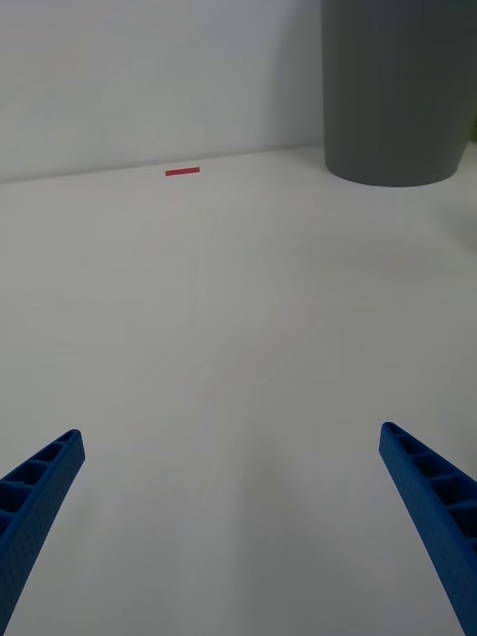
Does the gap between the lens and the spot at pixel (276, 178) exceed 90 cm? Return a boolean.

false

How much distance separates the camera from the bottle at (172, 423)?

This image doesn't seem to have a bottle in it.

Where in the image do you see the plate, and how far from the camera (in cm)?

The camera can't see the plate from here.

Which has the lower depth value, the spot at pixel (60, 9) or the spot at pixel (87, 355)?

the spot at pixel (87, 355)

